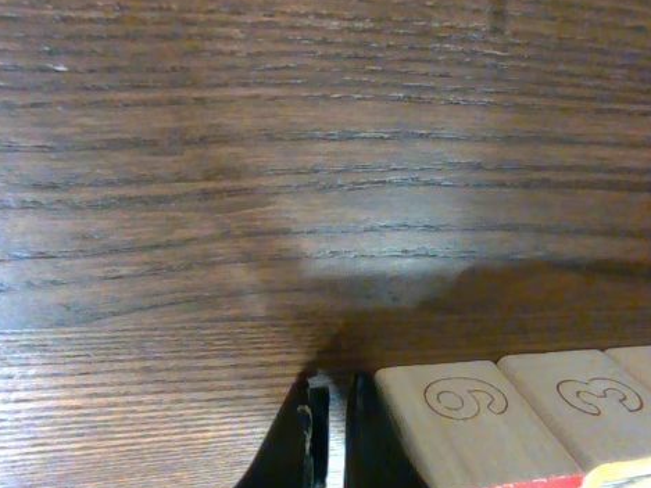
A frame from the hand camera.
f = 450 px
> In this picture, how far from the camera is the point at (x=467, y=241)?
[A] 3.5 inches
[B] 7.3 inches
A
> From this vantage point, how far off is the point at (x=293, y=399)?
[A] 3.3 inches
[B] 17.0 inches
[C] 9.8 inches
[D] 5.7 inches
A
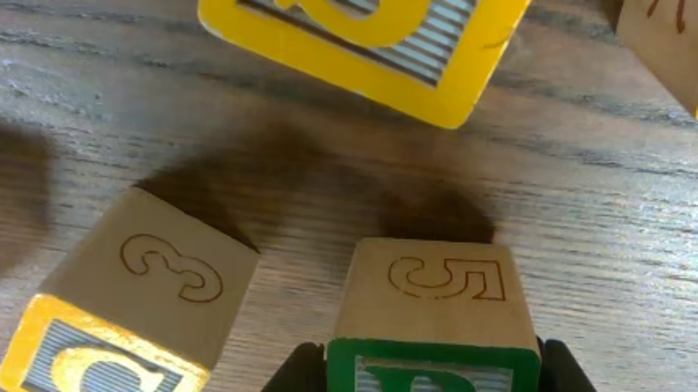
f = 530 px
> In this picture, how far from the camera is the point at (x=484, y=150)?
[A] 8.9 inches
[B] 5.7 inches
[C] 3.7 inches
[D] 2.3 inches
C
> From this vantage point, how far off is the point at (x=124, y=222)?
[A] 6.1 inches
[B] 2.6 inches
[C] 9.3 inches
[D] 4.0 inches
D
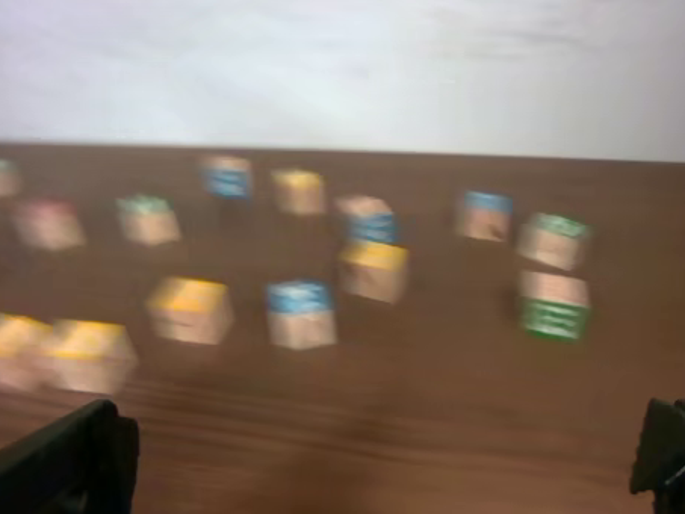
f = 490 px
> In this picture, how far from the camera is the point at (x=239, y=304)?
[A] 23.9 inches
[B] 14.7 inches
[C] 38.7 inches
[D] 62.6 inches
B
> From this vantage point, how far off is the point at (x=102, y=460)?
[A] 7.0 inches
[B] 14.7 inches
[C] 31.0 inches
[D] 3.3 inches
D
